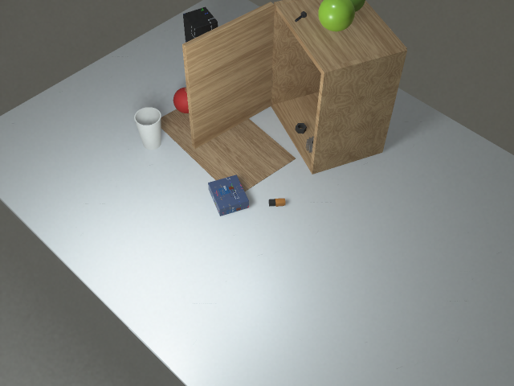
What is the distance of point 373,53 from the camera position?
4.588 ft

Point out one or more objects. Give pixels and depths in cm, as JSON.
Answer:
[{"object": "cup", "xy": [149, 127], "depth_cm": 158.7}]

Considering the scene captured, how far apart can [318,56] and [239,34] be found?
21.5 centimetres

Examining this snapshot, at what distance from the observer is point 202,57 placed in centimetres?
146.1

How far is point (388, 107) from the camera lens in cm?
153.1

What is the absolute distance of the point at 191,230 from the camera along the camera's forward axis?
1504 millimetres

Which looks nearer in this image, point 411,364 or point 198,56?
point 411,364

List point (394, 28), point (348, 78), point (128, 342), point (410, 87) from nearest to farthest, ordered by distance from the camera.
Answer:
point (348, 78)
point (128, 342)
point (410, 87)
point (394, 28)

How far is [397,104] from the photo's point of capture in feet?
5.842

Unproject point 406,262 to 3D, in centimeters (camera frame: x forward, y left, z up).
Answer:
(145.5, -33.9, -15.7)

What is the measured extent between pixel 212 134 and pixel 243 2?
614mm

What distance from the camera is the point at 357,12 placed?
4.891ft

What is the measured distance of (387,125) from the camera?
5.200ft

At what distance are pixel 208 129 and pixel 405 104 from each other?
0.559 m

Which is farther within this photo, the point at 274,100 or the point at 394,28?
the point at 394,28

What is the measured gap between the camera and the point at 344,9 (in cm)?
138.9

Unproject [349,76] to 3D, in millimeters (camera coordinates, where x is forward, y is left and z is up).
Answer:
(1397, -202, 252)

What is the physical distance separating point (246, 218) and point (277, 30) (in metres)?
0.462
